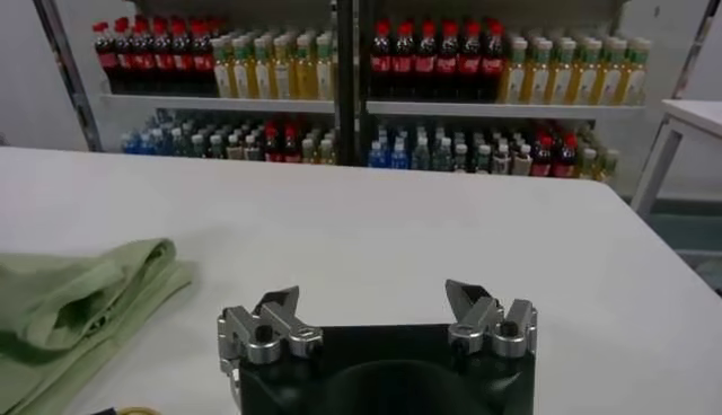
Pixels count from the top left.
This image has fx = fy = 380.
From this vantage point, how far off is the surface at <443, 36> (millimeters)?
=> 1172
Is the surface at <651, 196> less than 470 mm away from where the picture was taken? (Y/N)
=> N.
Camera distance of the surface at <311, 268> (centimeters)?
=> 39.2
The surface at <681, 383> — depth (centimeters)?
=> 27.8
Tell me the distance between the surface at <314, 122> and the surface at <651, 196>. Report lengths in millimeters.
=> 1177
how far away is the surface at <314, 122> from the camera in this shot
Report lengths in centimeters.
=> 151.2
